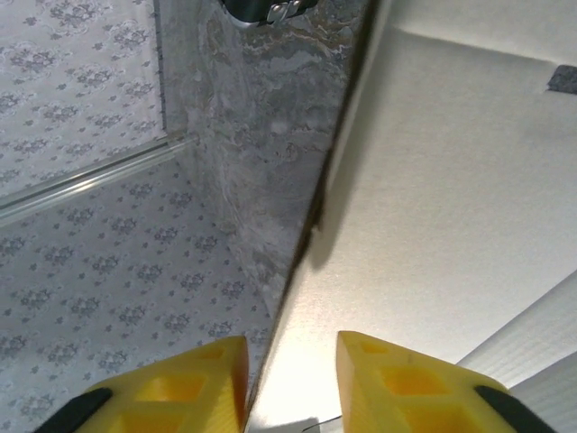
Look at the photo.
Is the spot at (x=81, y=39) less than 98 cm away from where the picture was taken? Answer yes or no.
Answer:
yes
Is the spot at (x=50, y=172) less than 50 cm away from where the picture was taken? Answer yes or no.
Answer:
no
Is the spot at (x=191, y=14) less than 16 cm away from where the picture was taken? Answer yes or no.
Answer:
no
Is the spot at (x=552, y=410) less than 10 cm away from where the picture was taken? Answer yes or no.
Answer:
no
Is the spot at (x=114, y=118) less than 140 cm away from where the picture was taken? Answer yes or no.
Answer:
yes
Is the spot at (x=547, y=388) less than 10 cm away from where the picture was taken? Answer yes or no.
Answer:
no
